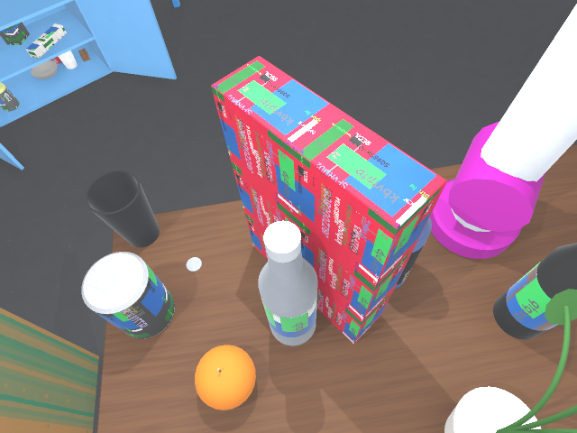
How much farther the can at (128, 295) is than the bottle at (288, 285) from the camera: 0.068m.
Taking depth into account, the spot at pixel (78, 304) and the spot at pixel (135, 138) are 0.729m apart.
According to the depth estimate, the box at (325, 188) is 0.287m from the camera.
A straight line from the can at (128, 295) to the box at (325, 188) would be 0.264m long.
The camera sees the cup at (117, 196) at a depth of 0.549m.
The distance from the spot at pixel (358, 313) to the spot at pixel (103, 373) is 0.328m.
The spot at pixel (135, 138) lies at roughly 1.672m from the camera.
